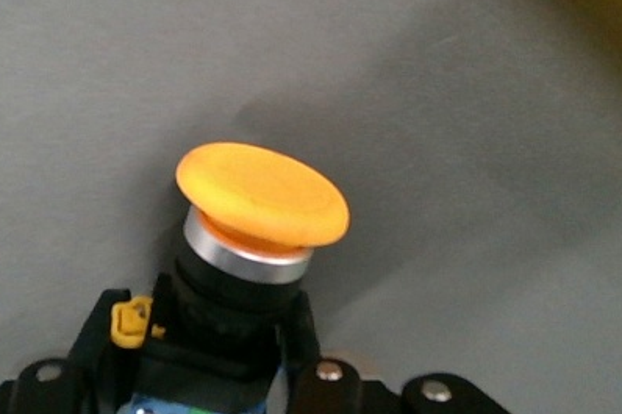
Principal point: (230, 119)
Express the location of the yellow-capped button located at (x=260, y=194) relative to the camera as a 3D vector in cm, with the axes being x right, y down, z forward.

0.6, 1.6, 12.9

